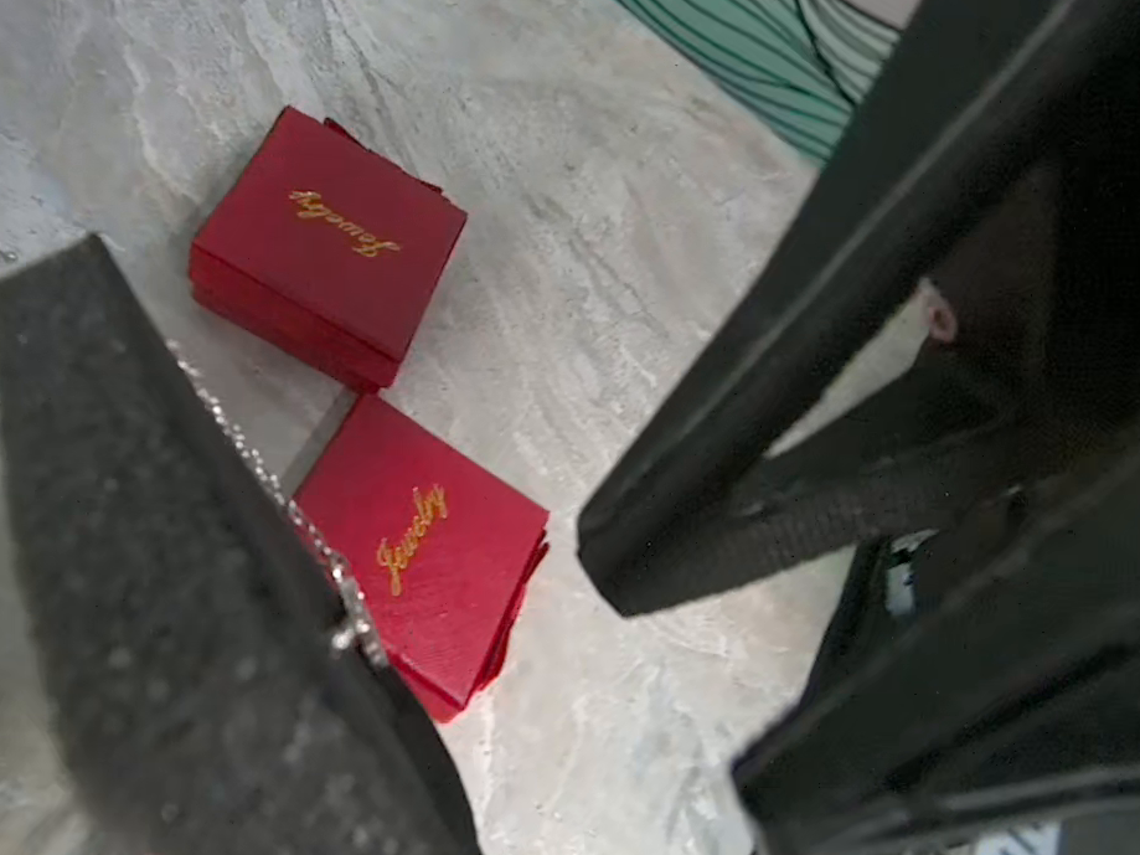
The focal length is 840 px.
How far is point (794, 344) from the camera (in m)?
0.092
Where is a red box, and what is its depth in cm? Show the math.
Location: (326, 245)
Edge pixels: (230, 192), (427, 303)
Apparent size = √((427 - 230)² + (303 - 192)²) = 226 px
True size ≈ 8.2 cm
Distance from the camera = focal length · true size / apparent size = 840 · 8.2 / 226 = 30.5 cm
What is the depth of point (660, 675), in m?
0.333
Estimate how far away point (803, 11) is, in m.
0.545
